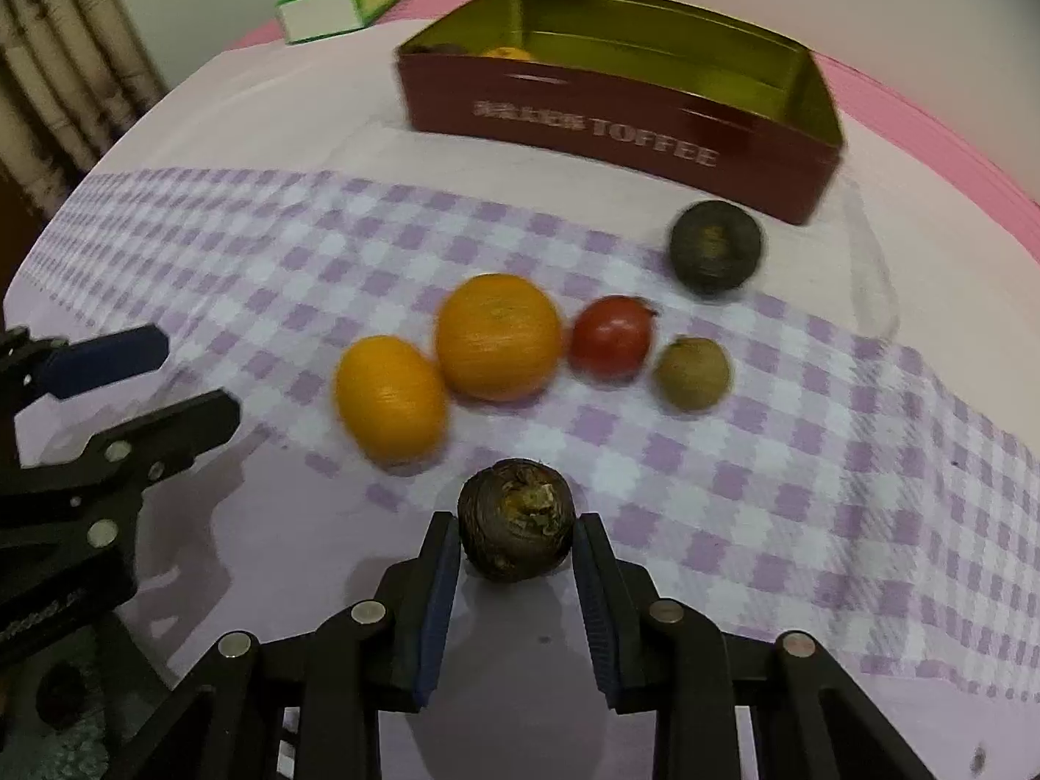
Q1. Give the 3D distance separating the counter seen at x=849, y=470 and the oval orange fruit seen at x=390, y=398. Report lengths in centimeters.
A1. 16.5

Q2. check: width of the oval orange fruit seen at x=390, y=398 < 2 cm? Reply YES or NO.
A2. NO

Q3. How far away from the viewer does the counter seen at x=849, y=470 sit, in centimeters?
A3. 13.7

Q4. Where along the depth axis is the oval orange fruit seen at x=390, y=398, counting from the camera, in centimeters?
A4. 12.4

